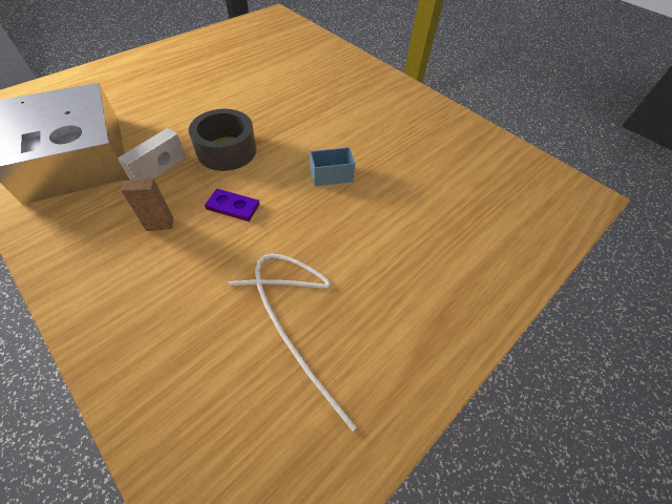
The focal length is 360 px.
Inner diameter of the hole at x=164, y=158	1 inch
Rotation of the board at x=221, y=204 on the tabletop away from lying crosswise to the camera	18 deg
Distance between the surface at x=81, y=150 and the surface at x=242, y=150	9 inches
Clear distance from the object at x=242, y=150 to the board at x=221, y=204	2 inches
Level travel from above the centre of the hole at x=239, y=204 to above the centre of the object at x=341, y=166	6 inches
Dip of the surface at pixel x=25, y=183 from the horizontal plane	90 deg
